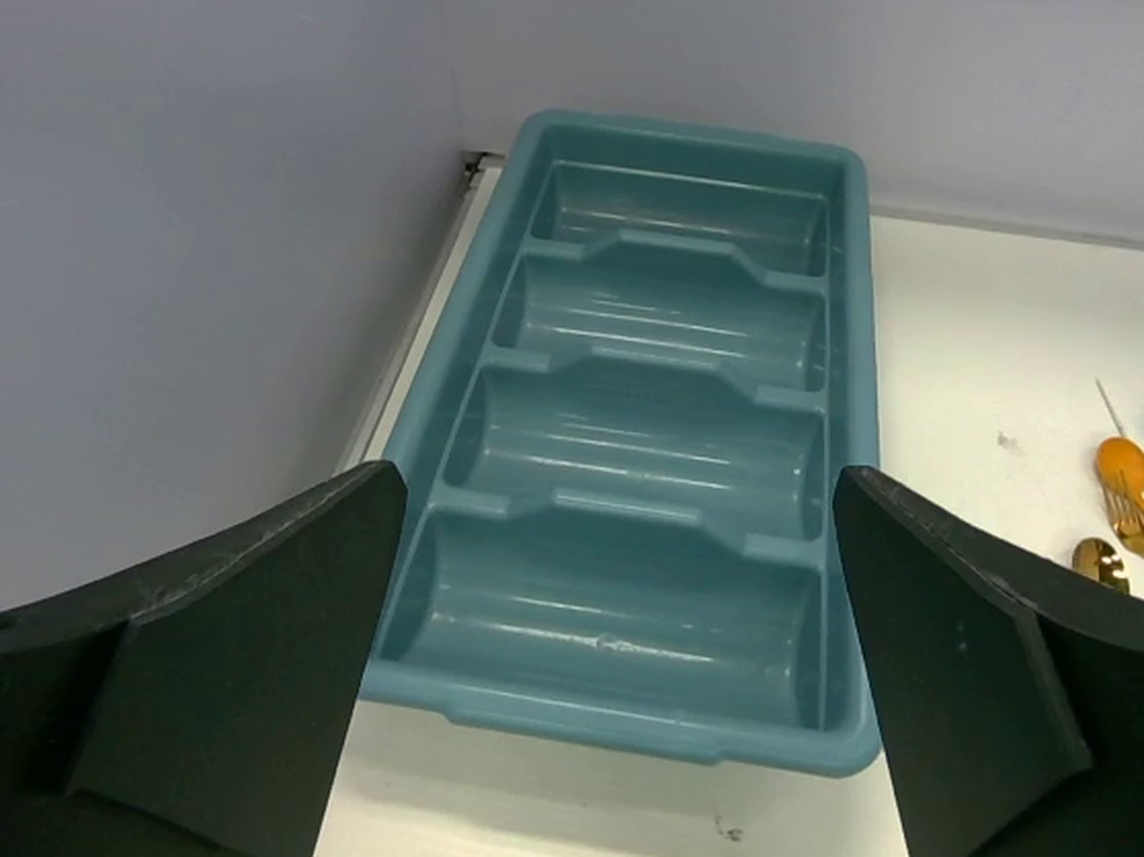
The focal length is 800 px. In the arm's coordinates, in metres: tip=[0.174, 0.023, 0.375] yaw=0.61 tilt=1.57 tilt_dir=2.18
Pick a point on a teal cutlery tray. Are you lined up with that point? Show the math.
Teal cutlery tray: at (640, 400)
Going straight down, the gripper lands at: (611, 846)
Offset right in the picture ≈ 0.011 m
Offset up in the picture ≈ 0.277 m
Picture right, in the arm's axes = (cos(yaw), sin(yaw)) = (cos(0.61), sin(0.61)) = (0.820, 0.573)
Picture up, in the arm's axes = (-sin(yaw), cos(yaw)) = (-0.573, 0.820)
Move = offset right × picture right + offset up × picture up = 0.011 × (0.820, 0.573) + 0.277 × (-0.573, 0.820) = (-0.150, 0.233) m
New position = tip + move = (0.174, 0.023) + (-0.150, 0.233) = (0.024, 0.256) m
Length of the move = √((-0.150)² + 0.233²) = 0.277 m
Lined up (within 0.02 m)? 0.277 ≥ 0.02, so no
